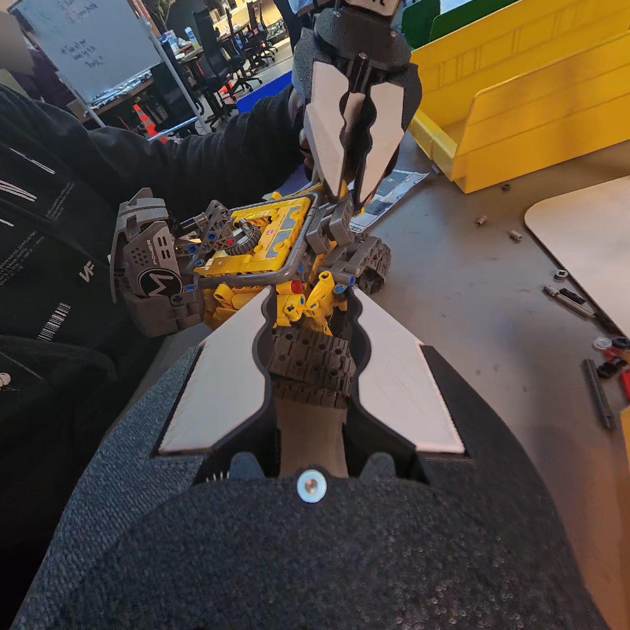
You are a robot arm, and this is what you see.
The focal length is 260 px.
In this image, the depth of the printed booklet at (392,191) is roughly 14.0 inches.
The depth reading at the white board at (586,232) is 8.7 inches.
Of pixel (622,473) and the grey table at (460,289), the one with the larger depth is the grey table at (460,289).
